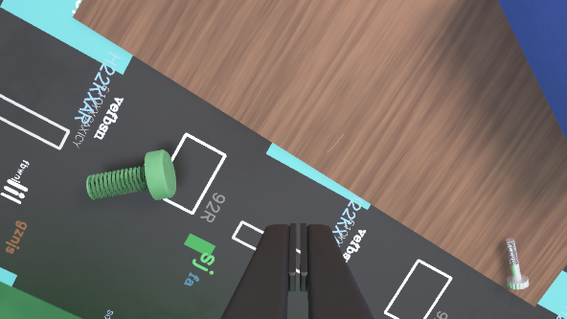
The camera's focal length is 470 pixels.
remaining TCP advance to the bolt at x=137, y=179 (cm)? Something like 14.4 cm.
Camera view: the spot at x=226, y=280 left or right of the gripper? My answer: left.
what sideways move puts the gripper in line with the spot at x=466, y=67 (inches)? Around 4.4 in to the right.
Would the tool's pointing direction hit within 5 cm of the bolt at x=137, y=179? No.
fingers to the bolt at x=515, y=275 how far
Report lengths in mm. Estimated at 258 mm.
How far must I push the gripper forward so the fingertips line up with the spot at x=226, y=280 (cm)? 14.8 cm along the approach axis.
